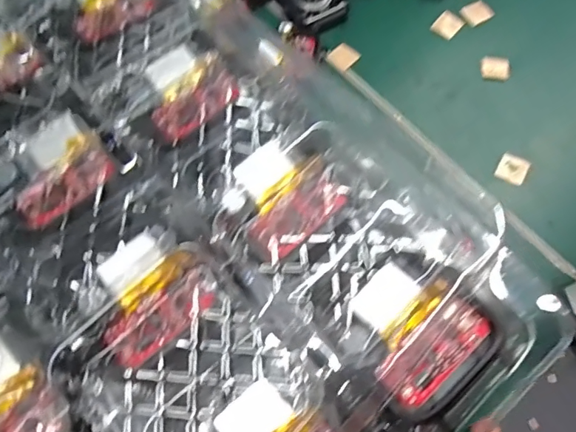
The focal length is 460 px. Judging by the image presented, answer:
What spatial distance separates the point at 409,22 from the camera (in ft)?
0.993

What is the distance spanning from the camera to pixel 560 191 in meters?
0.266

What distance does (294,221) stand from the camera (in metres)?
0.141

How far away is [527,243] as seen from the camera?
0.767 feet

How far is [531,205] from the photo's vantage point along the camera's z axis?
24.5cm

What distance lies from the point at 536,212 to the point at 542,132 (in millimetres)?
73

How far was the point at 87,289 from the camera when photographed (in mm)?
124

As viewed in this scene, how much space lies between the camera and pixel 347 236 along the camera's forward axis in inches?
5.40

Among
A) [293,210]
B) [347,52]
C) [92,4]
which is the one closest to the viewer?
[293,210]

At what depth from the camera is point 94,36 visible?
0.588 feet

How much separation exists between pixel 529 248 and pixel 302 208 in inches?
5.98

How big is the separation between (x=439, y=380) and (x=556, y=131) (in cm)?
23.8

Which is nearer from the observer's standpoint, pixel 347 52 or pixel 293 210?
pixel 293 210

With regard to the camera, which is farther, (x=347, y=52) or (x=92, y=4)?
(x=347, y=52)

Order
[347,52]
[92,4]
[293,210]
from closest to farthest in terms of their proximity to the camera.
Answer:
[293,210] < [92,4] < [347,52]

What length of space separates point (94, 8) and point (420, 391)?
0.581 feet

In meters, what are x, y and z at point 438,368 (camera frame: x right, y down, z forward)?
(0.038, 0.038, 0.114)

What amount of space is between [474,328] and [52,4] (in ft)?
0.604

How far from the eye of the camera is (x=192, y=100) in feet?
0.530

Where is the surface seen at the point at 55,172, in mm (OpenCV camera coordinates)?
(-74, -14, 152)

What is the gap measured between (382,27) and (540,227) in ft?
0.524

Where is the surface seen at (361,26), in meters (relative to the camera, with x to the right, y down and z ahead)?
(0.048, -0.122, 0.301)
